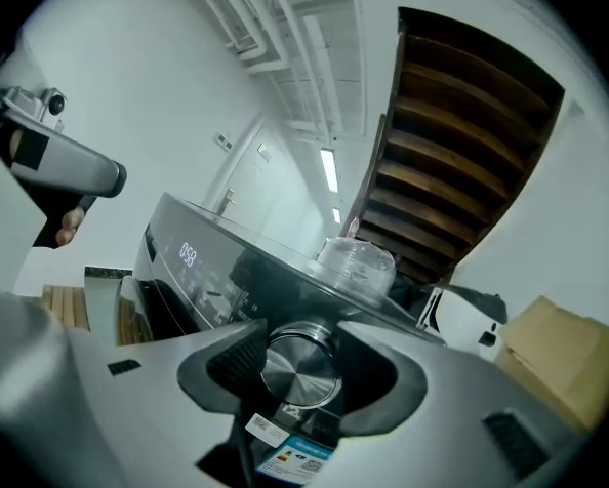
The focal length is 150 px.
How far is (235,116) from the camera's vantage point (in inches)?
48.06

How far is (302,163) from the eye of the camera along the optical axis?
2.623 m

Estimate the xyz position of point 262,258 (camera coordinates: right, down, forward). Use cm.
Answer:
(-3.6, 1.3, 13.3)

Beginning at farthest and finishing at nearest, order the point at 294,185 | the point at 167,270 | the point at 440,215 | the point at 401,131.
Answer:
the point at 294,185
the point at 440,215
the point at 401,131
the point at 167,270

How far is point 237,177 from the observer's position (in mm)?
1608

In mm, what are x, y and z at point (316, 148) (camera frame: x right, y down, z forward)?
(204, -1607, 2376)

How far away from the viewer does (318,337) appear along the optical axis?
0.100 m

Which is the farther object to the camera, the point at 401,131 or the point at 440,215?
the point at 440,215

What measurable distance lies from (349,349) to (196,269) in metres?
0.174

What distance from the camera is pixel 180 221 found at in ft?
0.660

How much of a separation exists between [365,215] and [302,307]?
1715 millimetres

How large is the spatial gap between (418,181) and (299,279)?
4.891ft

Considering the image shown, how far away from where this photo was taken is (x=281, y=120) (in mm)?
1750

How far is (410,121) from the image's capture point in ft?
2.877

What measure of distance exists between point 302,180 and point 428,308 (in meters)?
2.758

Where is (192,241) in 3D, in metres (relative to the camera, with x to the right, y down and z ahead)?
(-0.145, -0.004, 0.174)

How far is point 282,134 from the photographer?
6.210 ft

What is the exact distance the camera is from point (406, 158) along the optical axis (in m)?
1.090

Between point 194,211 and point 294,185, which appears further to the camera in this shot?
point 294,185

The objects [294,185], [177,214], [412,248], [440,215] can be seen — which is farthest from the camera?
[294,185]

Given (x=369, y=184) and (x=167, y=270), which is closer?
(x=167, y=270)

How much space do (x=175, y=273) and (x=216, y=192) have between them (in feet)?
5.249

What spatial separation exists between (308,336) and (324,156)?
2.416 metres
